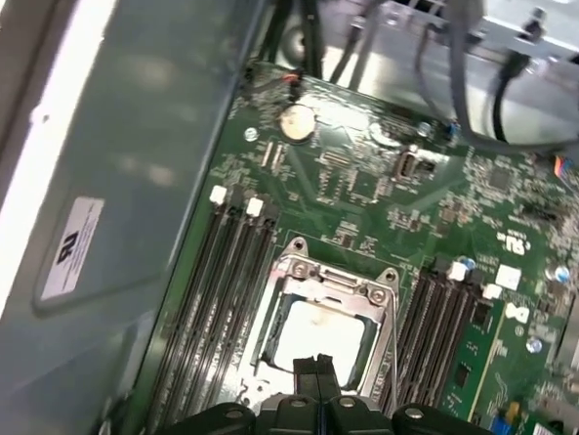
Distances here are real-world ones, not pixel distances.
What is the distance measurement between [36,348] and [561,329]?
259 mm

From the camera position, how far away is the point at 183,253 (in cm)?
22.2

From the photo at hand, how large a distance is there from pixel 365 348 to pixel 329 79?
0.530 feet

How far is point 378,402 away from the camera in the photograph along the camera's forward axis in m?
0.218

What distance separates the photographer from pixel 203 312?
21.9 cm

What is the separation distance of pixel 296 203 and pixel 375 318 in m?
0.078

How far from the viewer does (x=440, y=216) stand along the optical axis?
22.4 cm

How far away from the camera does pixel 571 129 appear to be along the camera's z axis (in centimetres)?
24.1

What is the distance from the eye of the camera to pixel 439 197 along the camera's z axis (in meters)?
0.225

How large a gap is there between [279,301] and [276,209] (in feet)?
0.170

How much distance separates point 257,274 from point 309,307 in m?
0.034

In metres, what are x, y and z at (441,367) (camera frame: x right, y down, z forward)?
(0.086, 0.084, 0.216)

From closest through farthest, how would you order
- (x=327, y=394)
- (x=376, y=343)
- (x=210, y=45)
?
(x=327, y=394) → (x=210, y=45) → (x=376, y=343)

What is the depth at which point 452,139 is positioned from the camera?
0.226m

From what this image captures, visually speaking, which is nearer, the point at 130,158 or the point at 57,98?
the point at 57,98

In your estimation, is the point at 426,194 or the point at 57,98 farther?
the point at 426,194

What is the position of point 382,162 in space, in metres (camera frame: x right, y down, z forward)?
(0.054, -0.032, 0.225)

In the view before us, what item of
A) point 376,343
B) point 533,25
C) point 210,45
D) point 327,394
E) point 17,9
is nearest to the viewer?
point 17,9

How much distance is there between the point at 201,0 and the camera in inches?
5.80

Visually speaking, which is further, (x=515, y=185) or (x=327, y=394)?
(x=515, y=185)

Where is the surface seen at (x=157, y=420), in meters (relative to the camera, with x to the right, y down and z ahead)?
(-0.074, 0.115, 0.216)

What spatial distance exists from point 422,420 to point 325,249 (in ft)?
0.424

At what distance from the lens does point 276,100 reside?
8.92 inches
